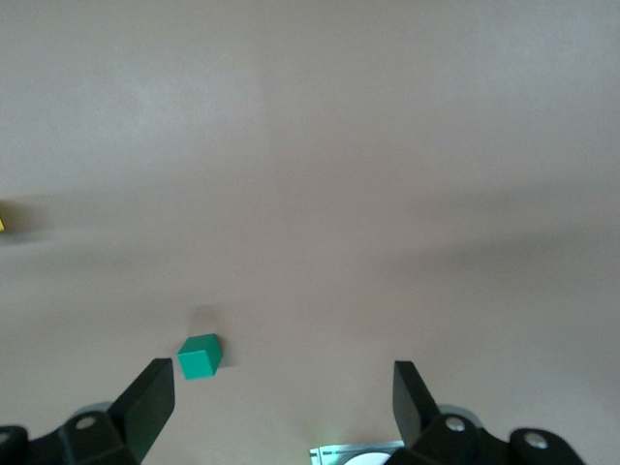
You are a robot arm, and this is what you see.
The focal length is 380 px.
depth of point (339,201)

about 21.6 inches

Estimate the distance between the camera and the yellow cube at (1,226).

about 22.5 inches

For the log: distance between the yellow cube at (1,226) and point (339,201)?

about 20.5 inches

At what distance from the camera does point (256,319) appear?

about 23.8 inches

